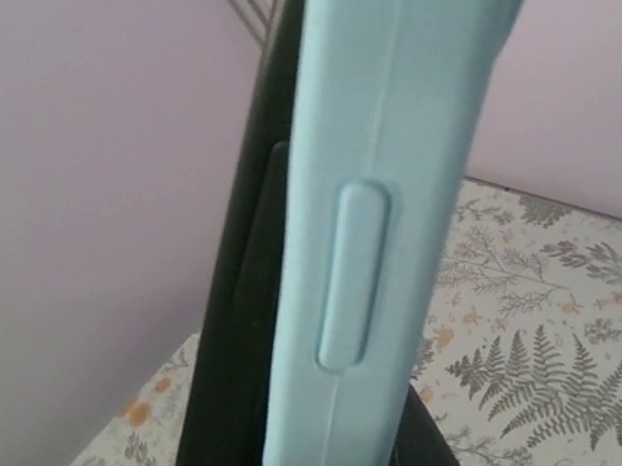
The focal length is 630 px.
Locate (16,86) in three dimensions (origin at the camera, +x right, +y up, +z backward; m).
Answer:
(-0.297, 0.149, -0.637)

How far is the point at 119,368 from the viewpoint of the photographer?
791mm

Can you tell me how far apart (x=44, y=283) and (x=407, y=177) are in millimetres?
731

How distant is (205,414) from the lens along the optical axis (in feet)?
0.237

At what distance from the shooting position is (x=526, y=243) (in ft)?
1.905

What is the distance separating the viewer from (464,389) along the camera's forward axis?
20.32 inches

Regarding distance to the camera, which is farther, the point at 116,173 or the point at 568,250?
the point at 116,173

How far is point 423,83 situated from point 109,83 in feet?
2.283

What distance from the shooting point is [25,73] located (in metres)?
0.638

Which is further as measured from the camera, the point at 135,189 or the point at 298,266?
the point at 135,189

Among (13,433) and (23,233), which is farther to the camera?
(13,433)

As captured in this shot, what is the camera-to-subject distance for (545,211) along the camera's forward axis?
59.4 centimetres

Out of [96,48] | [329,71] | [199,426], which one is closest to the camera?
[329,71]

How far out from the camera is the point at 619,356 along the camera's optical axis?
0.462 m

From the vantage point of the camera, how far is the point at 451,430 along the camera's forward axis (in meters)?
0.499

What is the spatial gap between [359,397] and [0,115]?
0.671m

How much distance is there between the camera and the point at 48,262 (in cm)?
70.7

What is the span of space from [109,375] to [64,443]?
95 millimetres

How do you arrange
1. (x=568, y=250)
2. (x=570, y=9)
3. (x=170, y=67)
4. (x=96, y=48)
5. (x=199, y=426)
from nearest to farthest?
(x=199, y=426) → (x=570, y=9) → (x=568, y=250) → (x=96, y=48) → (x=170, y=67)

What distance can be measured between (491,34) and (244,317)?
39 mm

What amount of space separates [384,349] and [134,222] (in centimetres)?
72.0

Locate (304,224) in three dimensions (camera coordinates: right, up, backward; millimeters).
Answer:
(0, 1, -53)

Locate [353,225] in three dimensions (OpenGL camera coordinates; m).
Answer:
(0.004, 0.001, -0.052)
